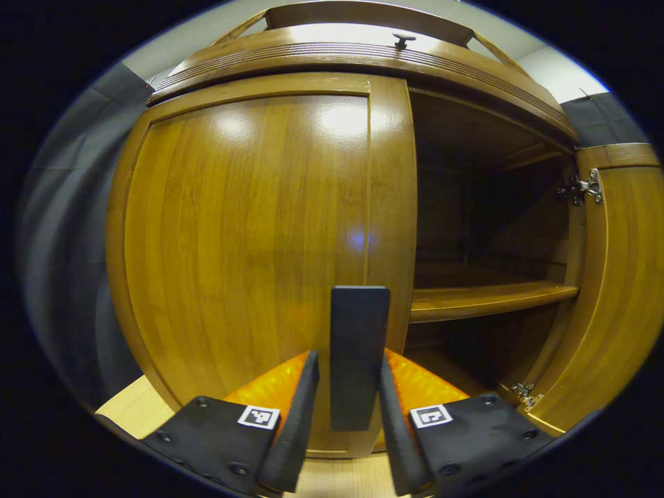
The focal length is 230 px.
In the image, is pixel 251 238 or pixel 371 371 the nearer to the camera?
pixel 371 371

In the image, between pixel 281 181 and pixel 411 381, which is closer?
pixel 411 381

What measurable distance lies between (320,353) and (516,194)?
42.1cm

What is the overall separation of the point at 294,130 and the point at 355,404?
0.223 metres

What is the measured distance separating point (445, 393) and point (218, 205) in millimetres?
187

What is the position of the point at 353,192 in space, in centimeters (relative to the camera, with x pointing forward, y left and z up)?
(14.3, -1.4, 4.3)

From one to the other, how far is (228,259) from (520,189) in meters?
0.445

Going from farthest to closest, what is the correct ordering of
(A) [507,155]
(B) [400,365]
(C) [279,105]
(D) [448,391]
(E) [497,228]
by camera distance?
1. (E) [497,228]
2. (A) [507,155]
3. (C) [279,105]
4. (B) [400,365]
5. (D) [448,391]

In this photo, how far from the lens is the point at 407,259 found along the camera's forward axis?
0.142m

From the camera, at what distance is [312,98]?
0.447 ft

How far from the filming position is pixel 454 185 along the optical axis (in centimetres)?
46.2

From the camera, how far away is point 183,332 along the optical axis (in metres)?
0.151

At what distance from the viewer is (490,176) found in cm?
36.5

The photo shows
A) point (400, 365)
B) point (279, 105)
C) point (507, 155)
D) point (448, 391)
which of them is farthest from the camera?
point (507, 155)

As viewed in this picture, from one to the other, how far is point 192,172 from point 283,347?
0.171 m

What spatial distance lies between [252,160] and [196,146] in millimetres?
59

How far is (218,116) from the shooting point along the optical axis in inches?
5.34

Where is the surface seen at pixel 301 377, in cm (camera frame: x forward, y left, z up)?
(9.9, 1.8, -7.8)

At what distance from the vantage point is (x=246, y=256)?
0.147 m

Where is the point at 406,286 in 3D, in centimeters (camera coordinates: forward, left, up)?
(14.3, -5.1, -2.9)

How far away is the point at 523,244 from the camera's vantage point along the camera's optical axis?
271 mm

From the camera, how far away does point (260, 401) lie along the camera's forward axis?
0.072m
